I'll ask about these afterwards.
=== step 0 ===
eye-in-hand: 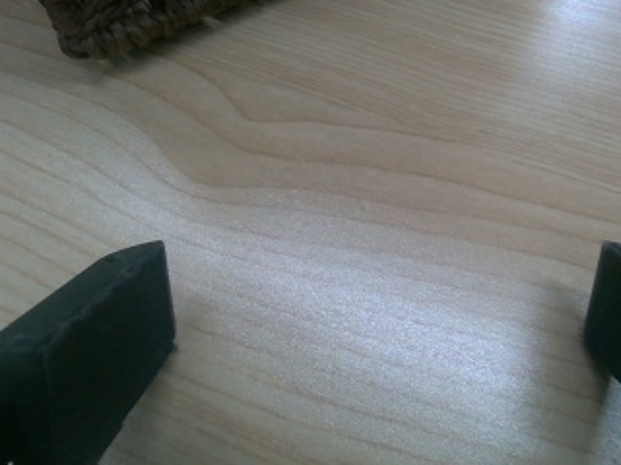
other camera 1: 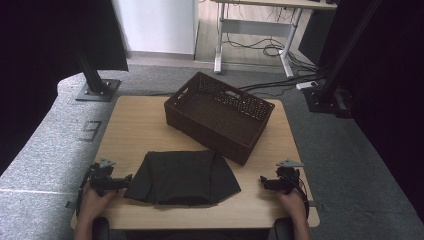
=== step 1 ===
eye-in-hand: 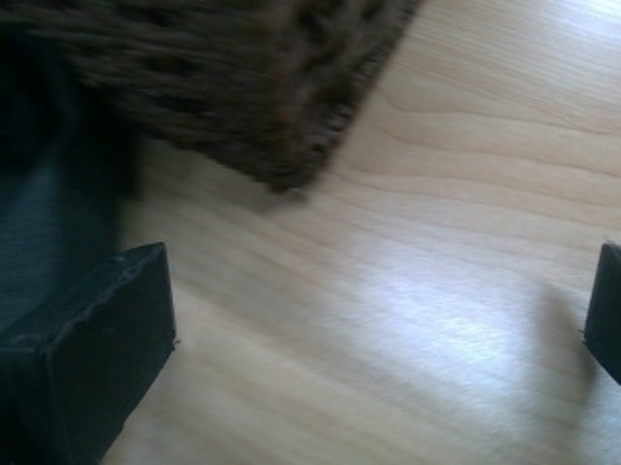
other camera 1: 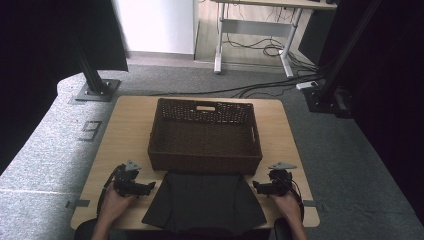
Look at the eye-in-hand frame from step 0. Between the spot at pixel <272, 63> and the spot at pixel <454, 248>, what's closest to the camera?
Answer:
the spot at pixel <454, 248>
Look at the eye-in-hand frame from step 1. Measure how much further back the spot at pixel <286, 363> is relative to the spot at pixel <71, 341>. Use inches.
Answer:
about 1.8 in
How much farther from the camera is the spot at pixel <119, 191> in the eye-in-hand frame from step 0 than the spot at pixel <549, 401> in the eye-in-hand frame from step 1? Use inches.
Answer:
1.1 in
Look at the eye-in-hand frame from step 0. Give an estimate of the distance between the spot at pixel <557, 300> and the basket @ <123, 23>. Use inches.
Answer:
about 5.5 in
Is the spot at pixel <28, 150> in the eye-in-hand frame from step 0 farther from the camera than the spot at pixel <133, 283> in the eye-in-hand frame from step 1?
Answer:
yes
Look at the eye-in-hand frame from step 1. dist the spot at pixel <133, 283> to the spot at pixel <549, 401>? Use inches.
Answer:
about 3.5 in
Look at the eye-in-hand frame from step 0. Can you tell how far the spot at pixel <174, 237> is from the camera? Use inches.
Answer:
about 4.3 in
